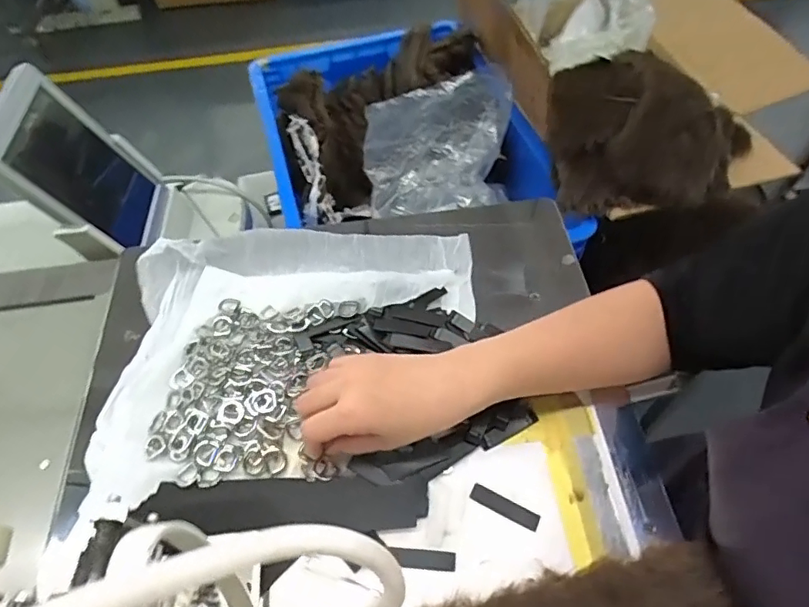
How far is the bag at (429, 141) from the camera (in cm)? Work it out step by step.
Opposite edges: (479, 66), (479, 206)
True size ≈ 19.2 cm
Size in the image = 206 - 66 = 140 px
Focal length ≈ 530 px
Distance = focal length * true size / size in the image = 530 * 19.2 / 140 = 72.7 cm
